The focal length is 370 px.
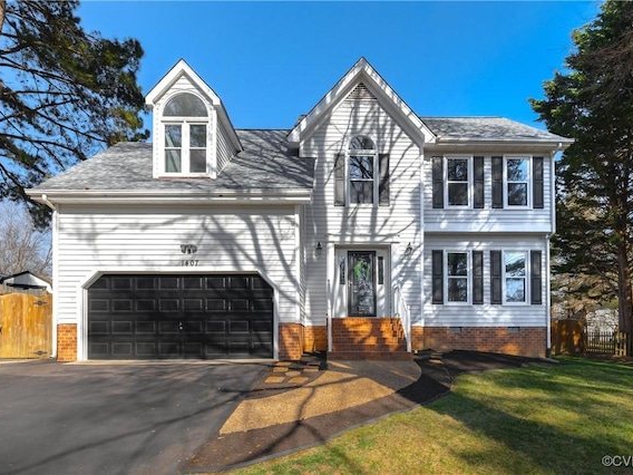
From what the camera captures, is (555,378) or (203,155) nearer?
(555,378)

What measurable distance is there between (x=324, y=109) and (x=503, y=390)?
345 inches

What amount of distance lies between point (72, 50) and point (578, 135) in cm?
2010

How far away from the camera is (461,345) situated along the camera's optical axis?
11.9 m

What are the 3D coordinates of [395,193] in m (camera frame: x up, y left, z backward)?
(1.38, -2.46, -11.64)

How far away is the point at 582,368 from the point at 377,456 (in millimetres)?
8437

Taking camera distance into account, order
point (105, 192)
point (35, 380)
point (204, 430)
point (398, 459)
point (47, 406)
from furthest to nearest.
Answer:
point (105, 192) > point (35, 380) > point (47, 406) > point (204, 430) > point (398, 459)

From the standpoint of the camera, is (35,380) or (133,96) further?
(133,96)

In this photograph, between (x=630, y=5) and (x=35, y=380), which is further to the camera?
(x=630, y=5)

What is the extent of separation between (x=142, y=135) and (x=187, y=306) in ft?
32.1

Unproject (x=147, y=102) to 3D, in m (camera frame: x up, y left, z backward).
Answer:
(3.79, 4.73, -10.37)

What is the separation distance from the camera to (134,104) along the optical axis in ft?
53.3

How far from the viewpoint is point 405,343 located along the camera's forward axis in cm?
1020

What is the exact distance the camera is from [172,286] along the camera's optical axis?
9.94 meters

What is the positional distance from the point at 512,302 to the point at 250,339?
8.38 m

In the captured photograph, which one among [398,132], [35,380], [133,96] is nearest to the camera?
[35,380]

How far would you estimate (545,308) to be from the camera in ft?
39.3

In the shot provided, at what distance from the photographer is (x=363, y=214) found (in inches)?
454

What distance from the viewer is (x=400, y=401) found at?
632 centimetres

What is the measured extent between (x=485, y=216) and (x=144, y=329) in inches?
422

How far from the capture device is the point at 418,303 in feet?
37.5

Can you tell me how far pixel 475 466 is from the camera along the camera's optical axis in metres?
4.18

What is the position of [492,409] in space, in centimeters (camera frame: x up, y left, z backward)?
(-279, -285, -603)
